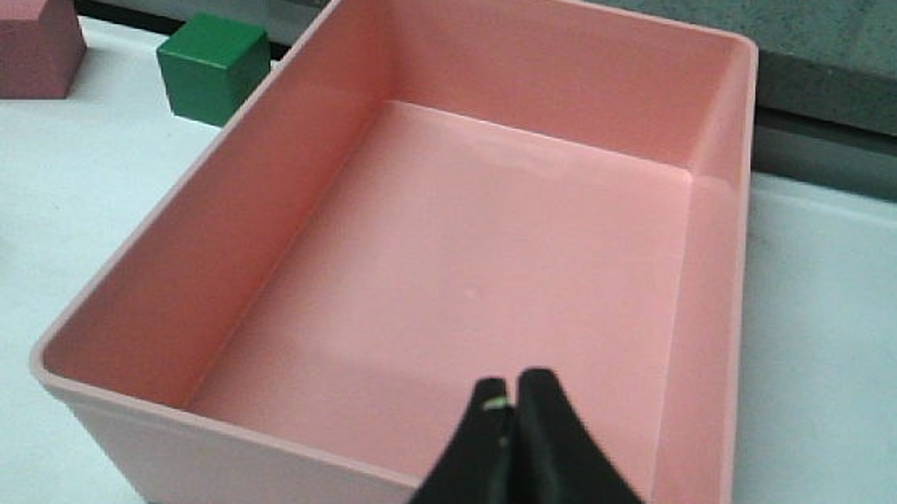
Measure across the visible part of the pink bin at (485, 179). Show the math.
Physical size: about 24.9 cm
Edges: (126, 244), (740, 281)
Apparent size = sqrt((740 - 126)^2 + (281 - 244)^2) = 615 px
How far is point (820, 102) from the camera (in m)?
0.493
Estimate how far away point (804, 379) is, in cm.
42.7
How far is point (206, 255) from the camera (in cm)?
36.3
